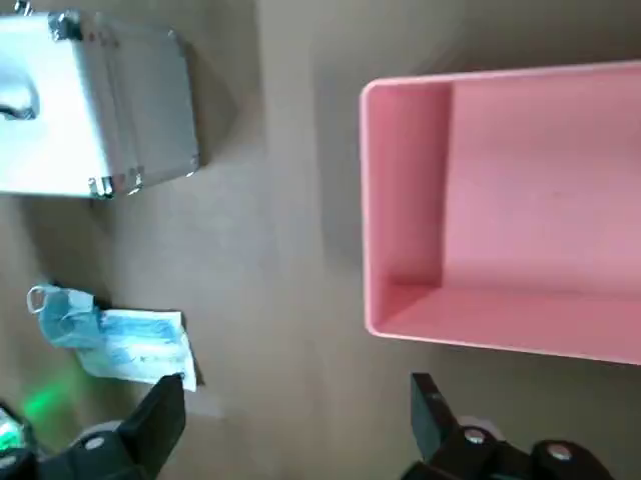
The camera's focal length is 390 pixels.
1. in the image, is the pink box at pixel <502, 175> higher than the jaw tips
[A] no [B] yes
[B] yes
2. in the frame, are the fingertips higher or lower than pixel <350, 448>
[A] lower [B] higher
[B] higher
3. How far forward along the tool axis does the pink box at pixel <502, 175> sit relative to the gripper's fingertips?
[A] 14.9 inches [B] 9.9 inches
[B] 9.9 inches
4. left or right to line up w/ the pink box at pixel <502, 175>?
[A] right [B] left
[A] right
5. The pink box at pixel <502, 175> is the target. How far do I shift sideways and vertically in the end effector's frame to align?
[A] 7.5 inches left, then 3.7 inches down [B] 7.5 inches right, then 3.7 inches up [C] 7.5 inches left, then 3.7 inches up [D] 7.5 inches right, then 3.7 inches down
[B] 7.5 inches right, then 3.7 inches up
